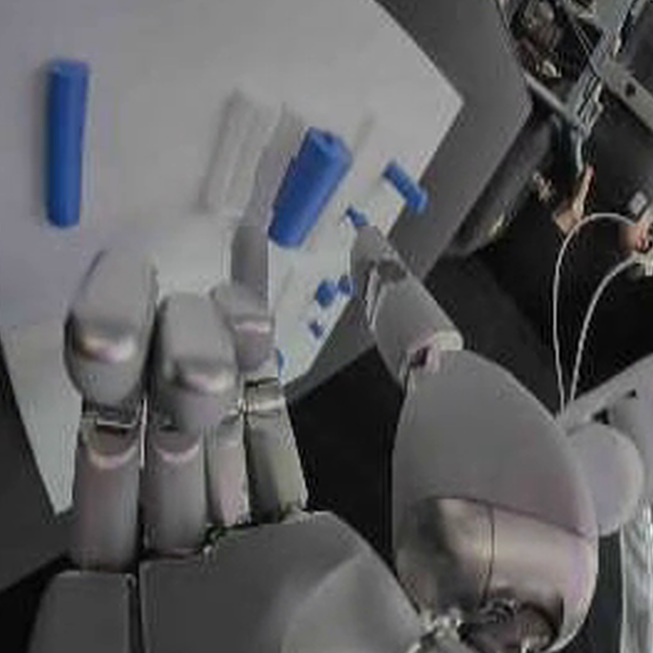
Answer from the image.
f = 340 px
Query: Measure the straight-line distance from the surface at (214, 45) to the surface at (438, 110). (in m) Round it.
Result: Roughly 0.23 m
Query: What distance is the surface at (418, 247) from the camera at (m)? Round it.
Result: Roughly 0.55 m
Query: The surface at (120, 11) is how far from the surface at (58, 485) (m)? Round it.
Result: Roughly 0.30 m
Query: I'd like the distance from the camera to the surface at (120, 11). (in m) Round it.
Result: Roughly 0.08 m
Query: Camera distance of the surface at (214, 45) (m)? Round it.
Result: Roughly 0.12 m
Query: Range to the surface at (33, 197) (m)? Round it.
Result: Roughly 0.10 m
